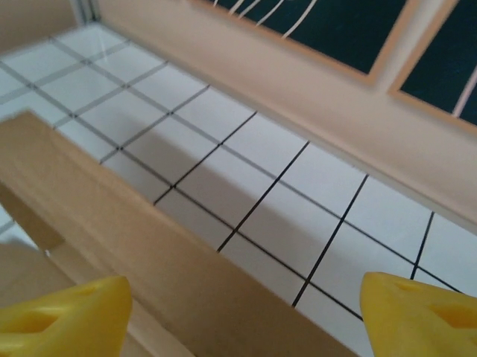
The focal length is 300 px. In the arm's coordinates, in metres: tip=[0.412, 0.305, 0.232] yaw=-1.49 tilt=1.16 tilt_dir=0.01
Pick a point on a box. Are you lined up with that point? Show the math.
Box: pixel (199, 306)
Going straight down, the gripper lands at: (226, 332)
Error right in the picture ≈ -0.013 m
Error up in the picture ≈ 0.010 m
Picture right, in the arm's axes = (cos(yaw), sin(yaw)) = (cos(-1.49), sin(-1.49)) = (0.081, -0.997)
Picture up, in the arm's axes = (-sin(yaw), cos(yaw)) = (0.997, 0.081)
Move = error right × picture right + error up × picture up = -0.013 × (0.081, -0.997) + 0.010 × (0.997, 0.081) = (0.009, 0.014) m
Target = tip + move = (0.412, 0.305) + (0.009, 0.014) = (0.421, 0.319) m
Length of the move = √(0.009² + 0.014²) = 0.017 m
Lined up (within 0.02 m)? 0.017 < 0.02, so yes
